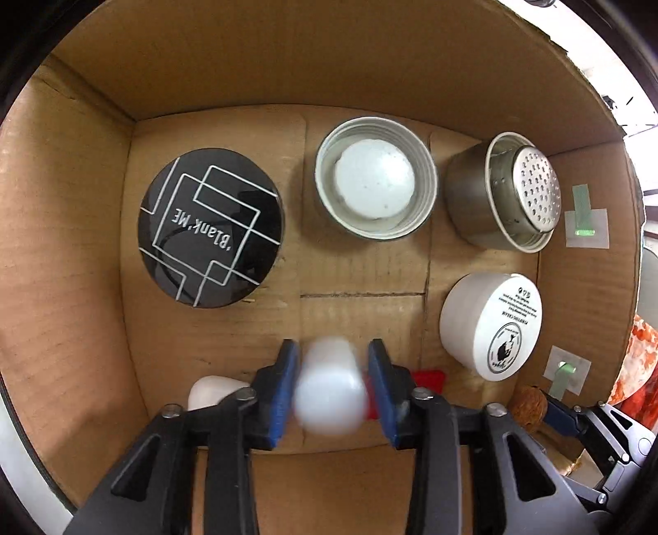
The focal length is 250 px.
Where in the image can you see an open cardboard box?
[82,255]

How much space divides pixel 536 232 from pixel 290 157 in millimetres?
138

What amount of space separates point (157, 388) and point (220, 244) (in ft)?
0.386

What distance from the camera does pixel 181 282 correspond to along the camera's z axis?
10.1cm

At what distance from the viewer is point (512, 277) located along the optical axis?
0.380 feet

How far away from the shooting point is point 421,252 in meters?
0.148

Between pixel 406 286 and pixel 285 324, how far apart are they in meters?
0.075

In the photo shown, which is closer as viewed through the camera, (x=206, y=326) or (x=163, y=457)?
(x=163, y=457)

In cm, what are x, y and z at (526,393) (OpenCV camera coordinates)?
(18.0, 10.4, 16.1)

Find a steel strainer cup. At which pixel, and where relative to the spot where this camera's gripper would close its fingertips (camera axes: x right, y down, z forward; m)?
(504, 191), offset (0.084, -0.077, -0.036)

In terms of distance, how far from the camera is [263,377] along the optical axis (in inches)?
3.58

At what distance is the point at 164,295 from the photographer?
0.125 meters

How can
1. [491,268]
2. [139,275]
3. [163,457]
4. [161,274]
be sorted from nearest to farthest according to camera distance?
[163,457] → [161,274] → [139,275] → [491,268]

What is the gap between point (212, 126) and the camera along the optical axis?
0.116 meters

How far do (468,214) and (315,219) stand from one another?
0.281 ft

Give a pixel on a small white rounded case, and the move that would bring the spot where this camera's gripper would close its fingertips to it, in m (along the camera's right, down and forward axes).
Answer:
(331,391), offset (0.001, 0.010, -0.036)

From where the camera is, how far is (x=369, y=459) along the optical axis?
0.147 m

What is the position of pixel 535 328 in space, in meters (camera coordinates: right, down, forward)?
(0.134, 0.032, 0.123)

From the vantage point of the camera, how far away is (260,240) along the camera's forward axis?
0.103m
